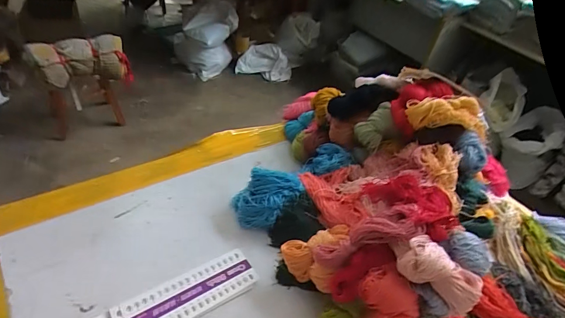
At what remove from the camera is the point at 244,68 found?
234.1cm

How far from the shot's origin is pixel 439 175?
0.69m

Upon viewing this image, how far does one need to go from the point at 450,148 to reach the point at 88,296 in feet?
2.52

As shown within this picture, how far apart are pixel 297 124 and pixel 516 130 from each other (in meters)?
1.78

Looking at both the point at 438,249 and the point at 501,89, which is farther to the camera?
the point at 501,89

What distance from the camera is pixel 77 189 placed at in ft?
2.58

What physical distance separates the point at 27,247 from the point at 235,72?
182.7 cm

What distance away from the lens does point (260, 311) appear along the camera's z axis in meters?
0.64

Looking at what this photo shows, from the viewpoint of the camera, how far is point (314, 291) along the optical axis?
0.69 meters

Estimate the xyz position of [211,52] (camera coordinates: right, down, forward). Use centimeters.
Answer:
(-43.5, -65.3, 211.8)

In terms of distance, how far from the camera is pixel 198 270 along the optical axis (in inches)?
26.37

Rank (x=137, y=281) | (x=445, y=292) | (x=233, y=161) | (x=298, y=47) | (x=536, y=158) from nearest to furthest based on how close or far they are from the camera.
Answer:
(x=445, y=292)
(x=137, y=281)
(x=233, y=161)
(x=536, y=158)
(x=298, y=47)

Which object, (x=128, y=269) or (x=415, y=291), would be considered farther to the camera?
(x=128, y=269)

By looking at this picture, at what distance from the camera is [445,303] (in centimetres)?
53.0

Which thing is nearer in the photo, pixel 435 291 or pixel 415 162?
pixel 435 291

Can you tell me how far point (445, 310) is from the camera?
0.53 meters

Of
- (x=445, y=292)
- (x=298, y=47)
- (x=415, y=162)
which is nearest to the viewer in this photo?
(x=445, y=292)

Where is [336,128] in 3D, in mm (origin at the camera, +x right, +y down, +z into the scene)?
(142, -81, 909)

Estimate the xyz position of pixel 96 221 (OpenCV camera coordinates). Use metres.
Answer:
(-0.387, 0.131, 0.721)

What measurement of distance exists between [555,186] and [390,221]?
2014mm

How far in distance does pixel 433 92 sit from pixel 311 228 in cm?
42.0

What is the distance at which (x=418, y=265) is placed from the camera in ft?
1.71

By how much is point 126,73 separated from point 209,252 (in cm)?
130.6
